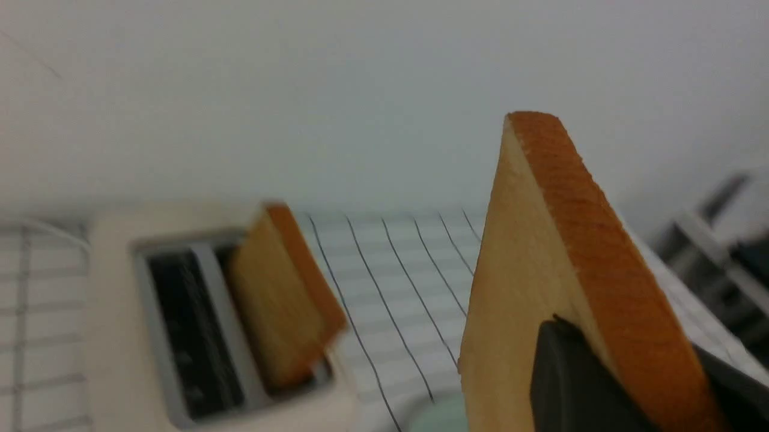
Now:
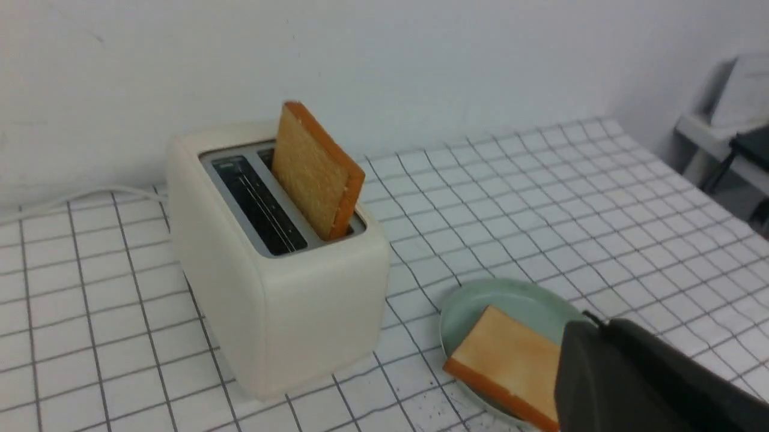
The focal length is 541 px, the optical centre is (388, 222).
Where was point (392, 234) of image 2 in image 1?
[362, 321]
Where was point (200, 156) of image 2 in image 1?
[134, 250]
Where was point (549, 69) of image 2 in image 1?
hidden
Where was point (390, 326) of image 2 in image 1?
out of view
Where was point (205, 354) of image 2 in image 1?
out of view
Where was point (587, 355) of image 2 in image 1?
on the gripper
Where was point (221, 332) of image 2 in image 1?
out of view
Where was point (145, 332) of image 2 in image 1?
out of view
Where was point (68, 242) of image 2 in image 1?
out of view
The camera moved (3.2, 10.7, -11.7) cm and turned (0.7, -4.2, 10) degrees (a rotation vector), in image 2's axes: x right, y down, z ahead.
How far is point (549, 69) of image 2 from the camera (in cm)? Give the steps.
Same point in image 1: hidden, so can't triangulate
Estimated depth ≈ 87.6 cm
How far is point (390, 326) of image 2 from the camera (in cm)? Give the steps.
Same point in image 1: out of view, so can't triangulate
Estimated depth ≈ 59.8 cm
